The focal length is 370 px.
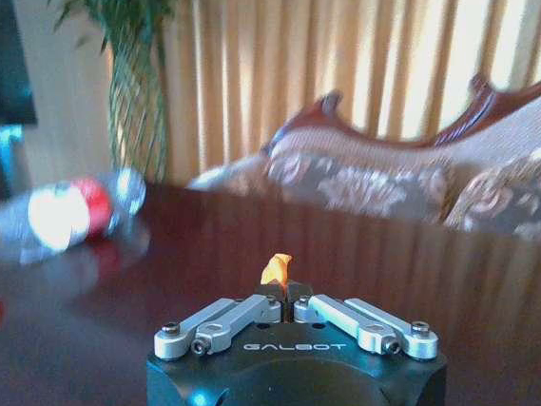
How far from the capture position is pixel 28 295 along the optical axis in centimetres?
32.0

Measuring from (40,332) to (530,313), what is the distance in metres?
0.38

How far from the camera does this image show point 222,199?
54.6 centimetres

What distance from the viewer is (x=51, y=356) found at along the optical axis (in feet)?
0.83

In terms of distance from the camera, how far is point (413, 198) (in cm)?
136.2

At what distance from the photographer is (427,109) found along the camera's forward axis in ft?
6.49

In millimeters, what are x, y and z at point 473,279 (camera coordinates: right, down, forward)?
(186, 70, 343)

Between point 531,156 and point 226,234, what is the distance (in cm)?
120.5

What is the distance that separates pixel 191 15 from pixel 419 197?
185.6cm

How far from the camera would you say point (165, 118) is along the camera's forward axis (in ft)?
8.72

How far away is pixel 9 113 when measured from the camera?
76.08 inches

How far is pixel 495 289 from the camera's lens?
0.33 meters

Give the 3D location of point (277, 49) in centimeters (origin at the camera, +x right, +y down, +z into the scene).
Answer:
(4.0, -91.1, 221.2)

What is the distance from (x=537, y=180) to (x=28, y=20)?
2627 millimetres

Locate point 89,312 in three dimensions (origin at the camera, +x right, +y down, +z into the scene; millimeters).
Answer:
(-147, 89, 299)

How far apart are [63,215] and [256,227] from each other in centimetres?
21.4

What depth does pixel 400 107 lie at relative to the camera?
6.682 feet

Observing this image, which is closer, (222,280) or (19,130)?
(222,280)

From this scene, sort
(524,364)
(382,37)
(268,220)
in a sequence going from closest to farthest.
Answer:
(524,364) → (268,220) → (382,37)

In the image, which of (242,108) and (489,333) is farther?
(242,108)

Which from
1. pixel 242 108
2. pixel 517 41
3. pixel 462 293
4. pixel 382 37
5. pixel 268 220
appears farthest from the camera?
pixel 242 108

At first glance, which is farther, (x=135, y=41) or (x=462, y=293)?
(x=135, y=41)

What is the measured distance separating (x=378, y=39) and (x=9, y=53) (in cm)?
190.7
